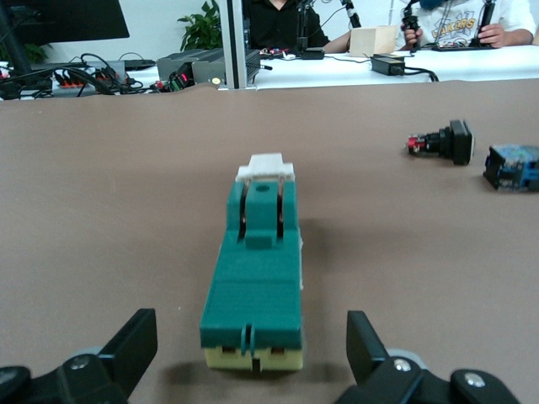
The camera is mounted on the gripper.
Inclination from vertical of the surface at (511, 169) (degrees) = 2
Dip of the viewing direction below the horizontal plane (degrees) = 30
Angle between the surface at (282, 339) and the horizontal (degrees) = 83
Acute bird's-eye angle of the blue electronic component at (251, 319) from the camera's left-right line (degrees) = 86
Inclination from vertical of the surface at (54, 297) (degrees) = 90
